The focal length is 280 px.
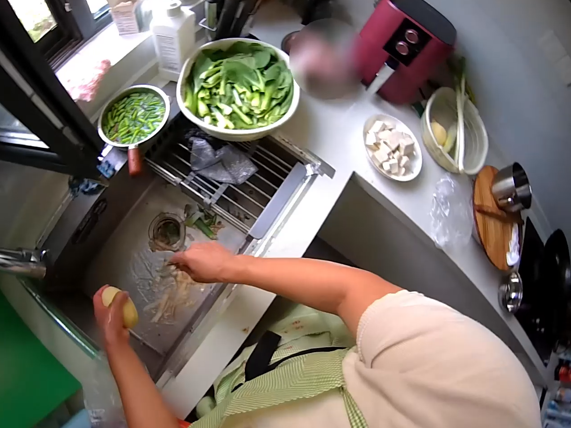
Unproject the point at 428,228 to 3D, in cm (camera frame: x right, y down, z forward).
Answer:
(39.3, 3.1, 68.3)

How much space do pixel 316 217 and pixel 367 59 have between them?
0.462m

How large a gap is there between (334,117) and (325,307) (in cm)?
50.7

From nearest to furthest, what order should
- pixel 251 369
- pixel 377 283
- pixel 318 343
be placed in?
pixel 377 283 → pixel 251 369 → pixel 318 343

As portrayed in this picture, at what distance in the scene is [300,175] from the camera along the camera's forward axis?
25.01 inches

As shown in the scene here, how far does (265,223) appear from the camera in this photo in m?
0.591

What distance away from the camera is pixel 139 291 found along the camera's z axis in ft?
2.135

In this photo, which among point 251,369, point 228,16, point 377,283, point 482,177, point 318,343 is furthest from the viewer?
point 482,177

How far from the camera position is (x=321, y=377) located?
20.7cm

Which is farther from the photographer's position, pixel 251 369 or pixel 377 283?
pixel 251 369

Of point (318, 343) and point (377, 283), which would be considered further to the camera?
point (318, 343)

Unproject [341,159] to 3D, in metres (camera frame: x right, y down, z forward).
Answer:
(0.139, -0.134, 0.661)

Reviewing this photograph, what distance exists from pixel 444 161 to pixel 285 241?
54.9 centimetres

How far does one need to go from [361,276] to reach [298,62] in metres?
0.627

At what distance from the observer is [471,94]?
74.3cm

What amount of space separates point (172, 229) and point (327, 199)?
438 mm

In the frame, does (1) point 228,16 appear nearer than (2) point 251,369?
No

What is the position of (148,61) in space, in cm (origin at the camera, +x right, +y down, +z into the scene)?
(-30.7, -37.3, 52.2)

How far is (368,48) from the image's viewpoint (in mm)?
625

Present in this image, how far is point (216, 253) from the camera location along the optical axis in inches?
17.27

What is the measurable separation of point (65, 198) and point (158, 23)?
1.432 ft

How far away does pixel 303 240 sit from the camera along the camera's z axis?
60.4 centimetres

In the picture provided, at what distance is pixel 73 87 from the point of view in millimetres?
401
